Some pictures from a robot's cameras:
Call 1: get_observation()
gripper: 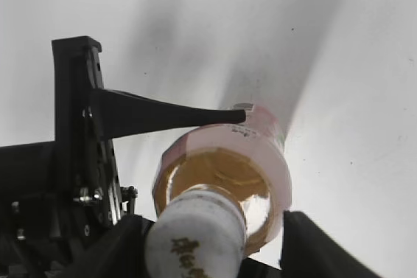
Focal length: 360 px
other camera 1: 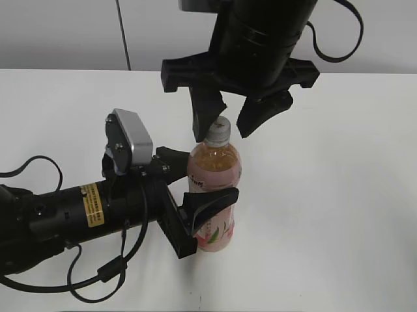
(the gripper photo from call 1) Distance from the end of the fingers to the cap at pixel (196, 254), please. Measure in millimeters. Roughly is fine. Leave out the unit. 21
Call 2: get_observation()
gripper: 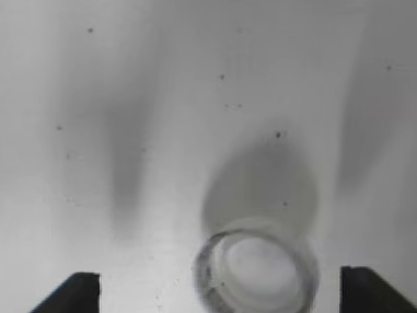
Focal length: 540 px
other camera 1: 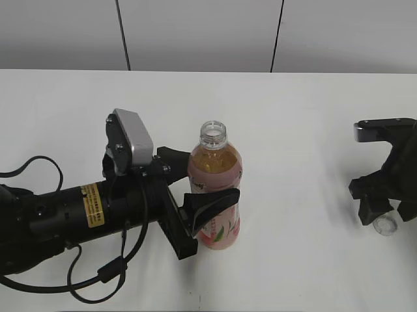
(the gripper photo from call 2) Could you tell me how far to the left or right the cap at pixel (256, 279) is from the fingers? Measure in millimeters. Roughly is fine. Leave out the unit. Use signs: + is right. +10
